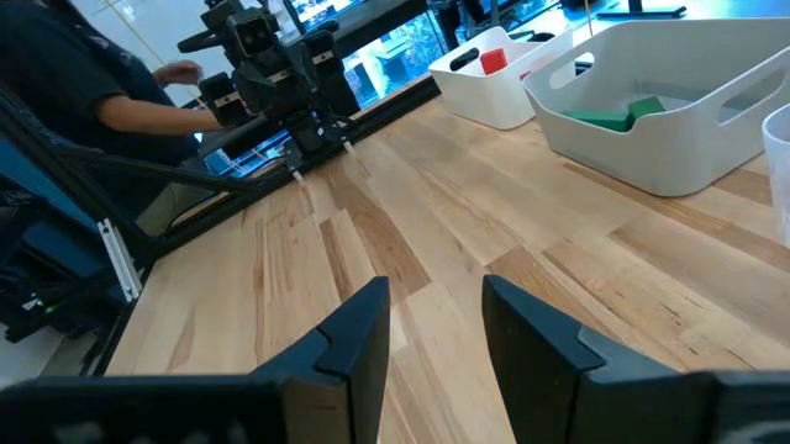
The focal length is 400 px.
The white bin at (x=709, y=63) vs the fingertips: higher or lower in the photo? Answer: higher
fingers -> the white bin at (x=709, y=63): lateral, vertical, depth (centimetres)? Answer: 28.1 cm to the right; 6.5 cm up; 31.2 cm forward
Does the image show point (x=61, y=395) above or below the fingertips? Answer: below
